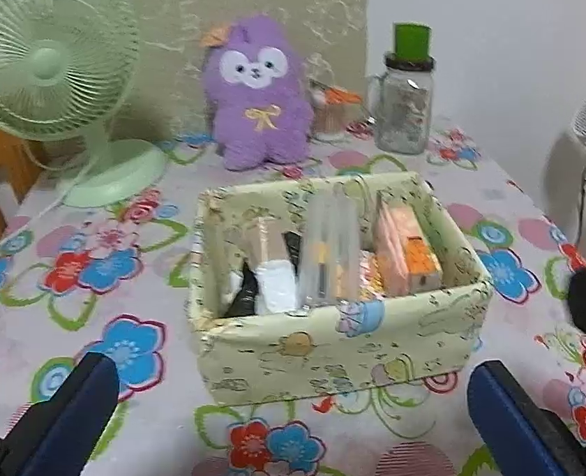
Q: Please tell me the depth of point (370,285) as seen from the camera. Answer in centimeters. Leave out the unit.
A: 31.5
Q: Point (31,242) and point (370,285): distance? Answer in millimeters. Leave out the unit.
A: 414
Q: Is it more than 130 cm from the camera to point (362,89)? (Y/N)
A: N
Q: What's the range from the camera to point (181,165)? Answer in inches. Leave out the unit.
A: 23.7
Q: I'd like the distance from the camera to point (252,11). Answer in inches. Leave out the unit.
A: 22.7
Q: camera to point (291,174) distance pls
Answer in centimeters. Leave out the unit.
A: 56.6
